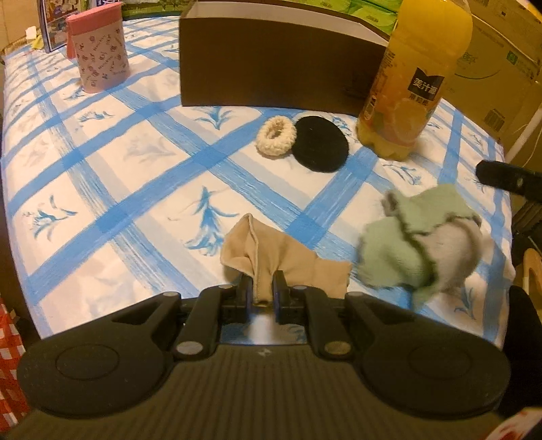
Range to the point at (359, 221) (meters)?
0.224 m
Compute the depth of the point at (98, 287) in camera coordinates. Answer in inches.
6.0 in
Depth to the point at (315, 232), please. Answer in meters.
0.210 m
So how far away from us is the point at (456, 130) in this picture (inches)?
15.9 in
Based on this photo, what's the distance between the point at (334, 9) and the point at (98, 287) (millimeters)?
771 mm
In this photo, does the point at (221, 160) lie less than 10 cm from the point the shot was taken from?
No
